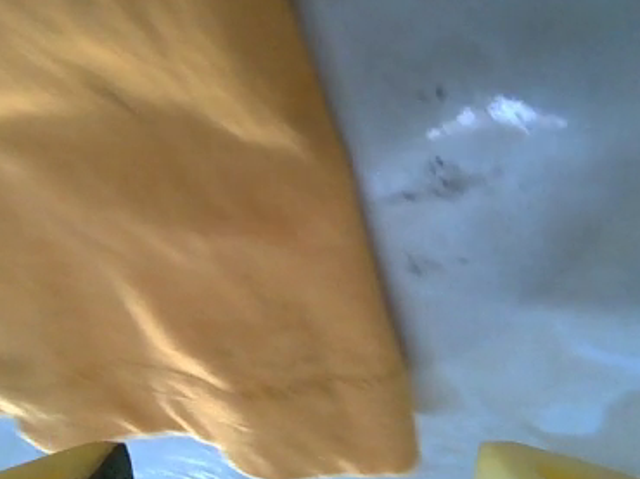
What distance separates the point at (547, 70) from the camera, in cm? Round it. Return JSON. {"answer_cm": 9}
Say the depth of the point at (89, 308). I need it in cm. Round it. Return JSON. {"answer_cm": 14}
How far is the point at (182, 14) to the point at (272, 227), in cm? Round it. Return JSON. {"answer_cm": 4}
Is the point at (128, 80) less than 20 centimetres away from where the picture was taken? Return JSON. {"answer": true}
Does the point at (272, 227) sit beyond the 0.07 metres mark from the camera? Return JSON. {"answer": true}
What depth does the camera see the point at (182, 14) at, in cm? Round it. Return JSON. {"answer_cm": 10}
